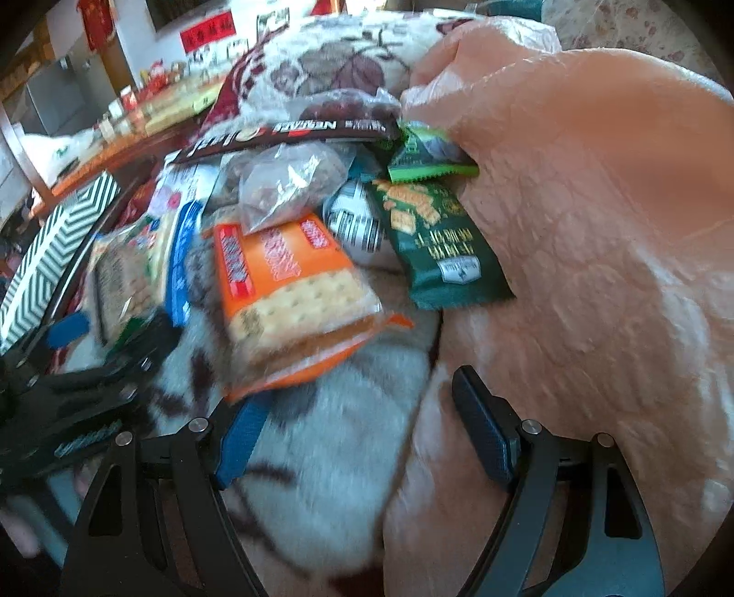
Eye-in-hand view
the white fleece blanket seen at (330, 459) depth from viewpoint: 10.2 cm
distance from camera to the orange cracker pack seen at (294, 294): 10.3 cm
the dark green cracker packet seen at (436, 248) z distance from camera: 12.3 cm
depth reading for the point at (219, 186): 15.3 cm
